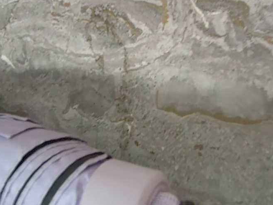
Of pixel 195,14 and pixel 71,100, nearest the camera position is pixel 195,14.
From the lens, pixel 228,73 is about twelve centimetres away.
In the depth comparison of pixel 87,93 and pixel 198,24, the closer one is pixel 198,24.
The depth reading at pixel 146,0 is fourteen centimetres.
